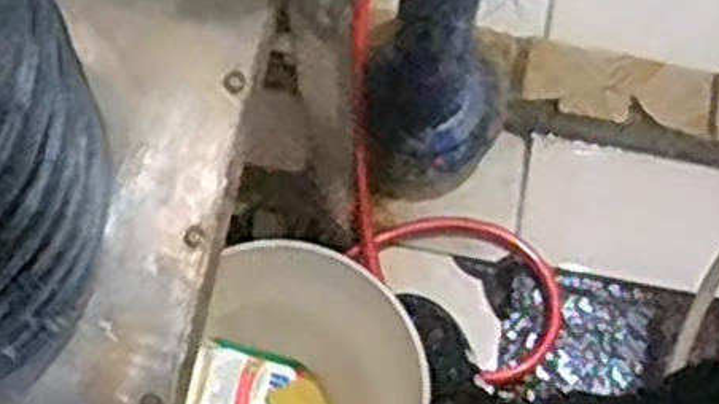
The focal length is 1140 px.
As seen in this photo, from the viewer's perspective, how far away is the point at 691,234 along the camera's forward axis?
161.4cm

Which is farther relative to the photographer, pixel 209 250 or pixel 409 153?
pixel 409 153

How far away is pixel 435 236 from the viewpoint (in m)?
1.535

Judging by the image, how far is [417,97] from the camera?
4.783 ft

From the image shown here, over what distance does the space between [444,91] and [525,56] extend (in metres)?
0.156

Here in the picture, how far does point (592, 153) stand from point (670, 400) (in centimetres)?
35.9

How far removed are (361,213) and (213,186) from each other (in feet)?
2.428

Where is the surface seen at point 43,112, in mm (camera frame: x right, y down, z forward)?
(-177, -50, 633)

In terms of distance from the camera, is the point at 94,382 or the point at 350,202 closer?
the point at 94,382

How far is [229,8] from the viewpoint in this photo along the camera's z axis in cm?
85.0

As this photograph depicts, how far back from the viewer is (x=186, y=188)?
0.784 m

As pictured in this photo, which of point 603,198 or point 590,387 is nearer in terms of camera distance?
point 590,387

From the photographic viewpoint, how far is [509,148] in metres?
1.596

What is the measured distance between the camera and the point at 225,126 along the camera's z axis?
0.804m

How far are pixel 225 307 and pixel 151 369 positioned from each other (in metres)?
0.947

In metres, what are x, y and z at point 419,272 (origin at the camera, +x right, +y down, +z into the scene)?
(0.079, 0.095, 1.514)

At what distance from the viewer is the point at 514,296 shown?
1.517 meters

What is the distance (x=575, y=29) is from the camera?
1941 millimetres

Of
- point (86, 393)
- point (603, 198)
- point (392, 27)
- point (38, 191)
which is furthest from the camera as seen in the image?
point (603, 198)

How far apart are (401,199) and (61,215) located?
35.38 inches

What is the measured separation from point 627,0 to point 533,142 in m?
0.406

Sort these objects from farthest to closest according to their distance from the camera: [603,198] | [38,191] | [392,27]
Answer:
[603,198], [392,27], [38,191]

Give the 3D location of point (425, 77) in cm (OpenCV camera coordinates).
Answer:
(8.3, -15.8, 144.6)
